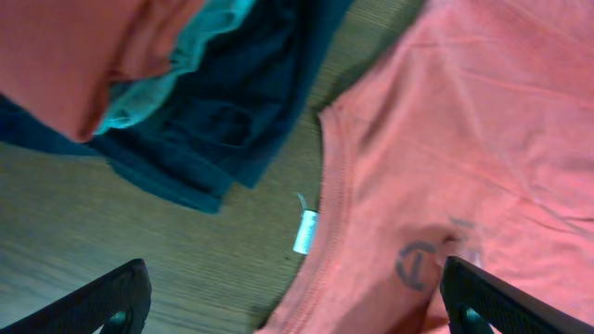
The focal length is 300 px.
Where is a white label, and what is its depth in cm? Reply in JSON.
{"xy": [306, 233], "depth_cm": 22.8}
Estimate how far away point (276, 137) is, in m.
0.189
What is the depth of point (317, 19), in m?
0.205
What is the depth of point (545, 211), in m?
0.248
